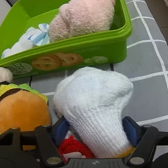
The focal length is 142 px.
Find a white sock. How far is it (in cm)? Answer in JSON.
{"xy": [94, 106], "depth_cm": 12.6}
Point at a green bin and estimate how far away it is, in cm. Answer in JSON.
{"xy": [64, 55], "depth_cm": 17.6}
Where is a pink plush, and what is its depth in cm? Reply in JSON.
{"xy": [84, 19], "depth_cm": 15.4}
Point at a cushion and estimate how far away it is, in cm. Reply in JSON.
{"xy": [151, 60], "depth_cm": 18.2}
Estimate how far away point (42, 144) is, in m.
0.069
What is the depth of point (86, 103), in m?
0.127
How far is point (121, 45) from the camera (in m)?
0.162
